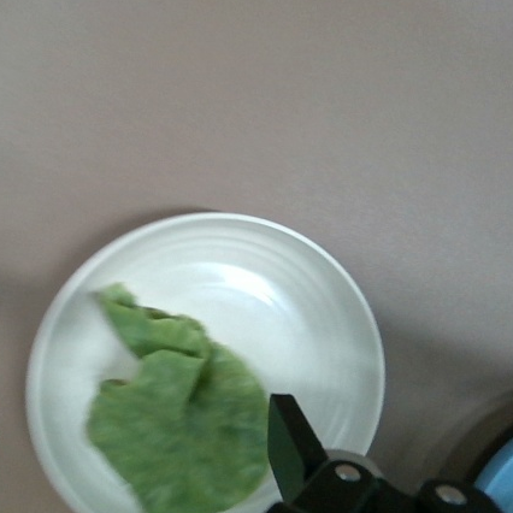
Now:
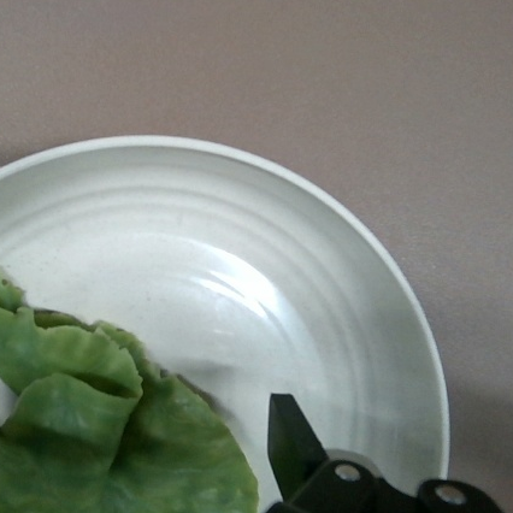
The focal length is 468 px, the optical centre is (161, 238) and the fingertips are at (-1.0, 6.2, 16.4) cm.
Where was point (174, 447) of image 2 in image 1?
[225, 386]
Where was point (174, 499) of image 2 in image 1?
[224, 417]
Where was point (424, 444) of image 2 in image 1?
[371, 378]
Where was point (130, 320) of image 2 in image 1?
[198, 313]
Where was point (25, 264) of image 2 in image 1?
[138, 281]
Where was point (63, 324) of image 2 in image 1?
[163, 317]
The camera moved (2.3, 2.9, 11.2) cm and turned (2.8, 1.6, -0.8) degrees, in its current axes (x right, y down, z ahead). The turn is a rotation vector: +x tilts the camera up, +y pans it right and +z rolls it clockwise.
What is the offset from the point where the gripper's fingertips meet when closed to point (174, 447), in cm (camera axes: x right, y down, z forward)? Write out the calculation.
Match in image 1: (225, 386)
Lens distortion: small
Corrected for the turn = (225, 386) rotated by (-2.8, -1.6, 0.8) degrees = (210, 412)
Shift in x = 210 - 174 = 36 px
Pixels from centre = 210 - 161 = 49 px
Depth = (focal length * move right - pixels from centre * move ahead) / shift = (468 * 2.3 - 49 * 11.2) / 36 = (1076.4 - 548.8) / 36 = 527.6 / 36 = 14.7 cm
Right of the camera = (x - centre x) * depth / focal length = (174 - 161) * 14.7 / 468 = 0.4 cm
Down from the camera = (y - centre y) * depth / focal length = (447 - 238) * 14.7 / 468 = 6.6 cm
Offset = (right, down, depth) - fingertips = (0.4, 6.6, 14.7) - (-1.0, 6.2, 16.4) = (1.4, 0.4, -1.7) cm
Is that point where the fingertips would close? yes
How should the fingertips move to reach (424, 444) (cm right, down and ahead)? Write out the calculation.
Match in image 1: (371, 378)
Lens distortion: small
Corrected for the turn = (371, 378) rotated by (-2.8, -1.6, 0.8) degrees = (357, 404)
Shift in x = 357 - 424 = -67 px
Pixels from centre = 357 - 161 = 196 px
Depth = (focal length * move right - pixels from centre * move ahead) / shift = (468 * 2.3 - 196 * 11.2) / (-67) = (1076.4 - 2195.2) / (-67) = -1118.8 / (-67) = 16.7 cm
Right of the camera = (x - centre x) * depth / focal length = (424 - 161) * 16.7 / 468 = 9.4 cm
Down from the camera = (y - centre y) * depth / focal length = (444 - 238) * 16.7 / 468 = 7.4 cm
Offset = (right, down, depth) - fingertips = (9.4, 7.4, 16.7) - (-1.0, 6.2, 16.4) = (10.4, 1.2, 0.3) cm
Is that point where the fingertips would close? no
